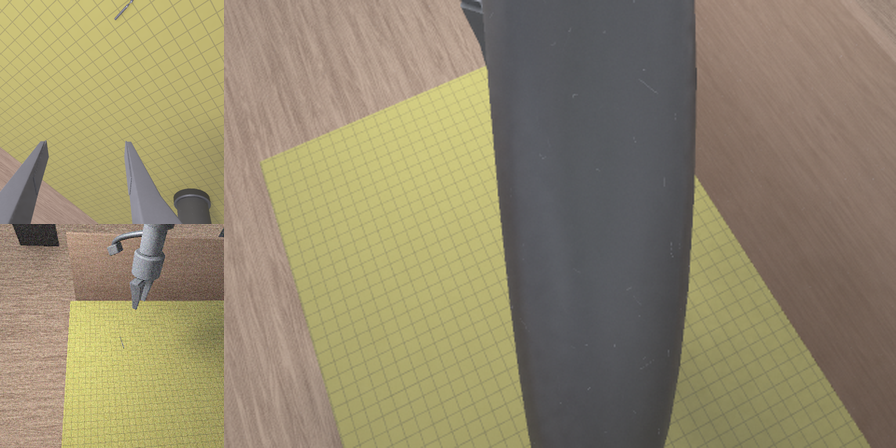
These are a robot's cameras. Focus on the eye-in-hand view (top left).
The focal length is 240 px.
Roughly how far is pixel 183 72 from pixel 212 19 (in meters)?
0.093

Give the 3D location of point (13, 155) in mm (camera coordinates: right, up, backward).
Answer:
(-263, -115, -628)

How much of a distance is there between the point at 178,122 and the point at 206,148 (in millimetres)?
92

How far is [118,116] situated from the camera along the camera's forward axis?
495mm

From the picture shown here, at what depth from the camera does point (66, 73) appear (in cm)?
45.1

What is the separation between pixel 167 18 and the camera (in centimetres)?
36.6

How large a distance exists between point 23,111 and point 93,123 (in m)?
0.161

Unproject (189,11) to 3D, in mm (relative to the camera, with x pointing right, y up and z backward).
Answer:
(115, 148, -356)

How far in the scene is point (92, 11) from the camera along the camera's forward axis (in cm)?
37.4

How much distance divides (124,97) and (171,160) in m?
0.198

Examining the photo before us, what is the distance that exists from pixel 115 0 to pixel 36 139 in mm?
372

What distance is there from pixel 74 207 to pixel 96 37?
7.902 feet

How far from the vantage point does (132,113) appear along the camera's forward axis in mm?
486

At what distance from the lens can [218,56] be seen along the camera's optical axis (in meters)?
0.390

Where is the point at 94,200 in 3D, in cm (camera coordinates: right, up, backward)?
(-5.2, -26.3, -70.4)

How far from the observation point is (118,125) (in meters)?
0.511

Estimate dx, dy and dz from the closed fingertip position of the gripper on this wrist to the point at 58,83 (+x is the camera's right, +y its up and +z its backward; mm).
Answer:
(-88, 81, -311)

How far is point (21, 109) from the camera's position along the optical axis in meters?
0.523

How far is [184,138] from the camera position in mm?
507
